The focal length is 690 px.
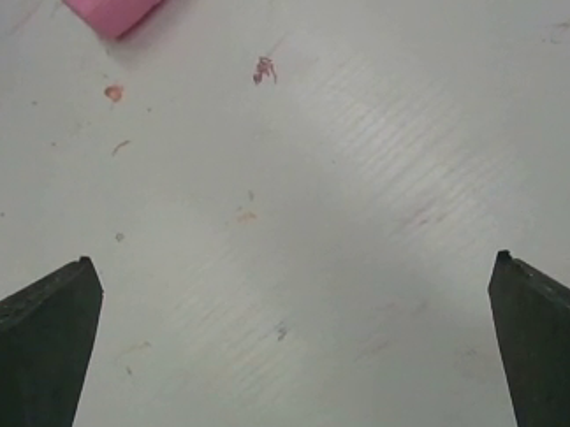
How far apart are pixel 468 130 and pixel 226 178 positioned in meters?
0.125

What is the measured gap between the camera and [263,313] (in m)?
0.335

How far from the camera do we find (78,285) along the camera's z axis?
142 mm

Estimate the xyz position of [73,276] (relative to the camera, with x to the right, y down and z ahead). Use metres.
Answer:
(-0.042, 0.012, 0.140)

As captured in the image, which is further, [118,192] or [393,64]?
[118,192]

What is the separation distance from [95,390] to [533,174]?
9.39 inches

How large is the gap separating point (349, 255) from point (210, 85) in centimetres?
12.6

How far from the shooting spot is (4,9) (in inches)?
17.68

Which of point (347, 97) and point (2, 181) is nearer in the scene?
point (347, 97)

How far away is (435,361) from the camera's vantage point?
301 millimetres

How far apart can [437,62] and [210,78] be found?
0.124 metres

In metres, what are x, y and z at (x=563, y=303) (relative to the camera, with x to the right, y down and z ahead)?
(0.046, 0.015, 0.111)

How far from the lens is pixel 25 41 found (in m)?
0.436

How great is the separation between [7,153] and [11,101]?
1.36 inches

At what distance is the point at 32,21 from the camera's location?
1.436 ft

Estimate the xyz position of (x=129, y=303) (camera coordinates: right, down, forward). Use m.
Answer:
(-0.080, 0.046, 0.362)

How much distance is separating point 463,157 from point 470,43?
0.059m

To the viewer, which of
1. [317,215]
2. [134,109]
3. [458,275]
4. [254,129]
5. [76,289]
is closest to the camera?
[76,289]

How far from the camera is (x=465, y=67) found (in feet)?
1.081

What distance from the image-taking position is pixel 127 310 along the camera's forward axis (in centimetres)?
36.1

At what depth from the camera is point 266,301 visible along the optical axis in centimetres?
33.6

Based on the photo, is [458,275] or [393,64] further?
[393,64]

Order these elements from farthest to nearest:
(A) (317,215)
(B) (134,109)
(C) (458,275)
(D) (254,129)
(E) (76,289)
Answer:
(B) (134,109) > (D) (254,129) > (A) (317,215) > (C) (458,275) > (E) (76,289)
